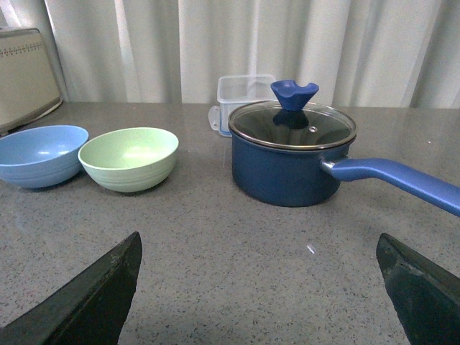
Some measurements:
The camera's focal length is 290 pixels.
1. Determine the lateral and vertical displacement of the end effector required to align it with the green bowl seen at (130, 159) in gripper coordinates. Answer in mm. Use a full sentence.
Aligning the claw with the green bowl seen at (130, 159) in the gripper frame takes 166mm left and 133mm down.
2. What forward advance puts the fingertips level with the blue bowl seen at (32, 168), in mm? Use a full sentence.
Only counting the approach direction, the blue bowl seen at (32, 168) is forward of the fingertip plane by 236mm.
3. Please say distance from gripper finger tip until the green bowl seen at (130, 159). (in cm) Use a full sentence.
The green bowl seen at (130, 159) lies roughly 38.8cm from the fingertips.
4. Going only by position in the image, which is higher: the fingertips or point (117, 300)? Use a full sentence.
The fingertips are higher in the image.
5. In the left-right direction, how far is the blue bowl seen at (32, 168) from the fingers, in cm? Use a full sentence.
Taken left-right from the claw, the blue bowl seen at (32, 168) is located 25.6cm left.
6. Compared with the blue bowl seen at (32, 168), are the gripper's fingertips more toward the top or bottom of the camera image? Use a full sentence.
The gripper's fingertips are closer to the bottom edge than the blue bowl seen at (32, 168).
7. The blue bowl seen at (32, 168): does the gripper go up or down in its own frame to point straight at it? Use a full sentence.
To aim directly at the blue bowl seen at (32, 168), the end effector must shift, in its own frame, down.
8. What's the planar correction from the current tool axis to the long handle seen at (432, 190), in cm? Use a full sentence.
The sideways and vertical offset from the gripper's axis to the long handle seen at (432, 190) is 16.0cm right and 5.8cm down.
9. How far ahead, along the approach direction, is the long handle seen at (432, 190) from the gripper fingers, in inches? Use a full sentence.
In the gripper's forward direction, the gap from the tips to the long handle seen at (432, 190) measures 4.8in.
